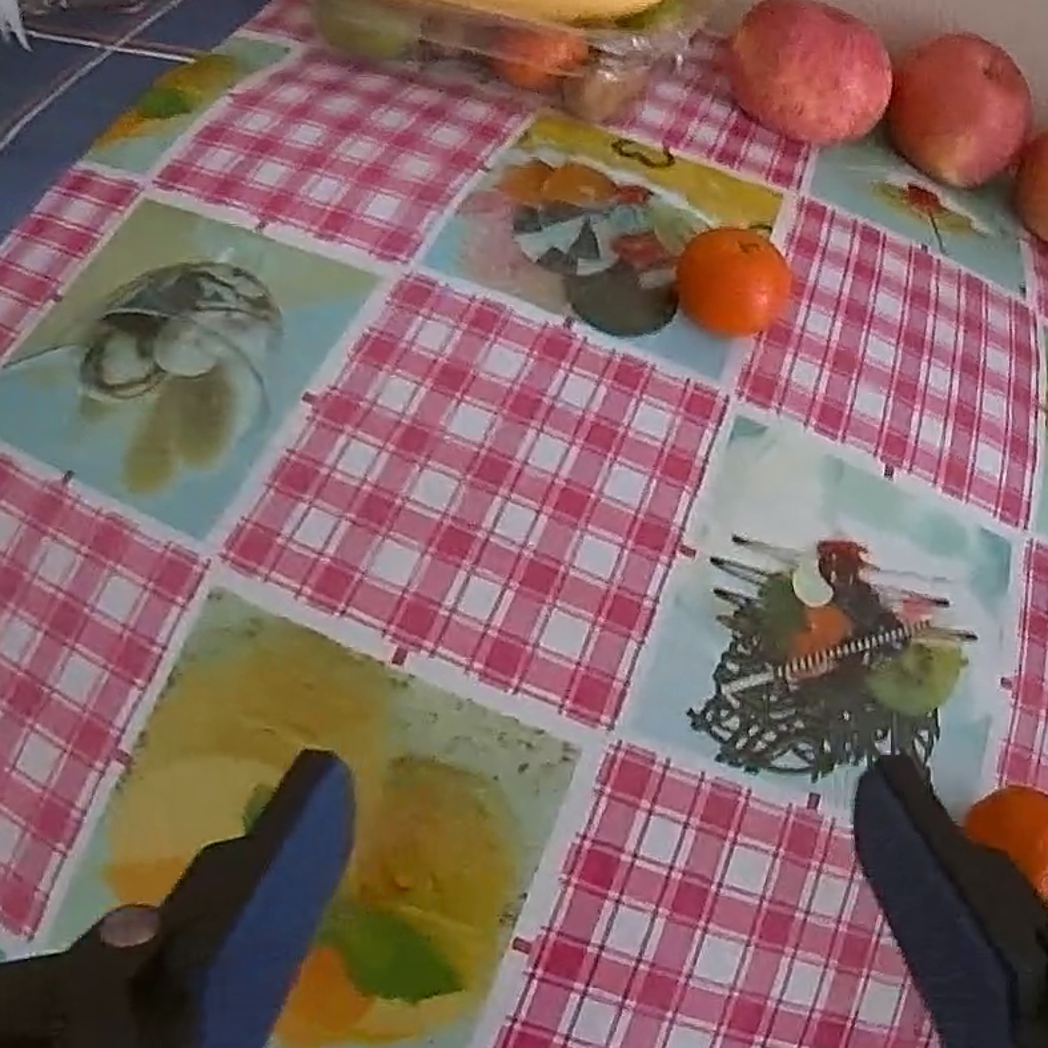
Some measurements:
Planning a pinch grasp on the orange at pixel x=733, y=274: how wide is it? Roughly is fine.
Answer:
39 mm
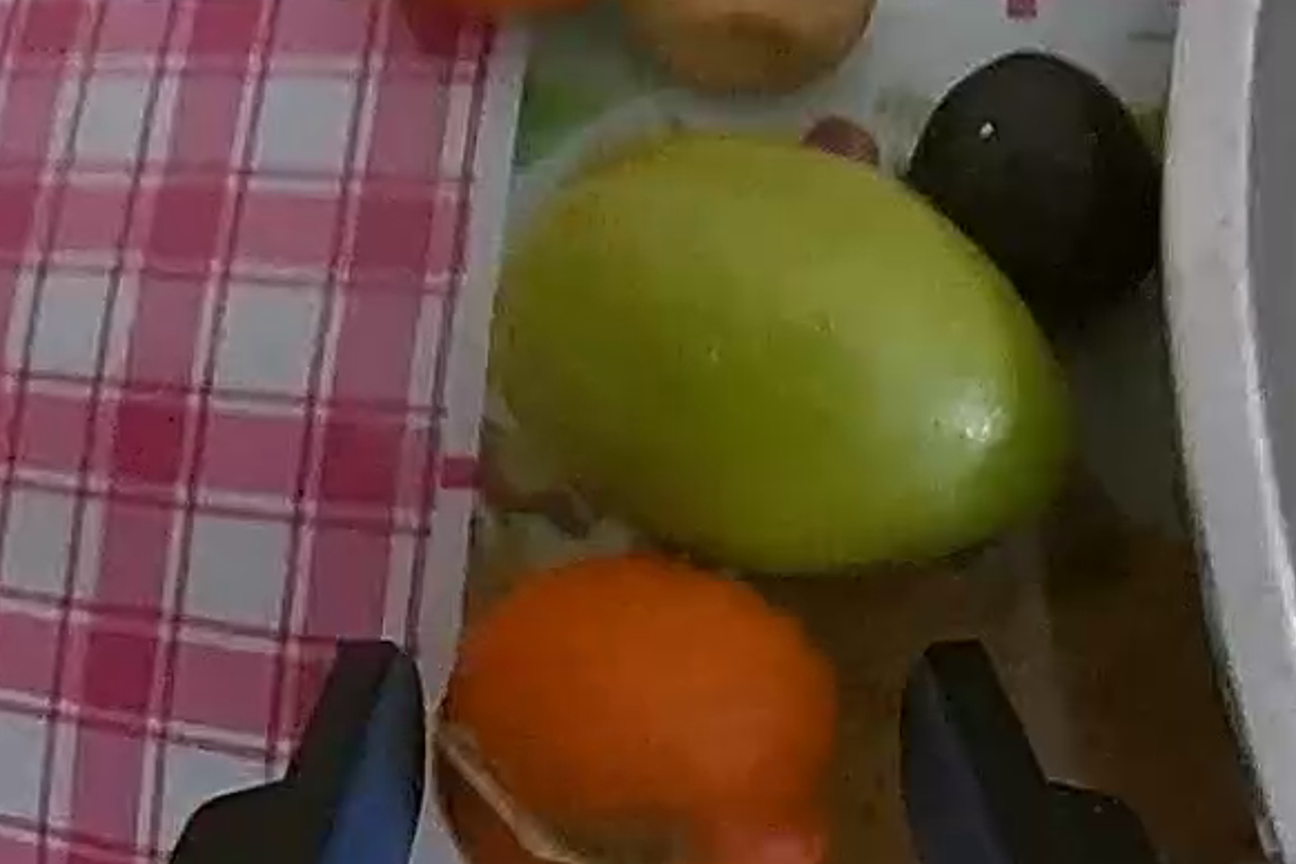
Planning a pinch grasp on the green fruit at pixel x=749, y=341: how wide is it? Roughly is fine.
Answer:
36 mm
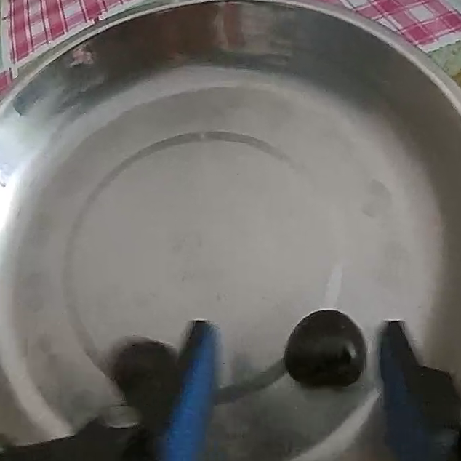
Planning a pinch grasp on the dark round fruit at pixel x=325, y=354: how wide is it? Roughly is fine.
Answer:
26 mm
